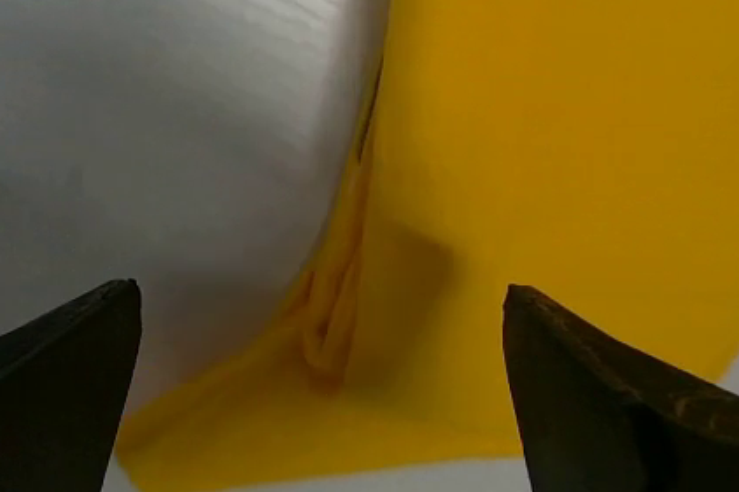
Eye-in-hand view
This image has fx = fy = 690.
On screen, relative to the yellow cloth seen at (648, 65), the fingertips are lower.
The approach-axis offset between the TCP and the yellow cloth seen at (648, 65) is 65 mm.
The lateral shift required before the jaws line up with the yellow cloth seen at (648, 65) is 86 mm to the right.
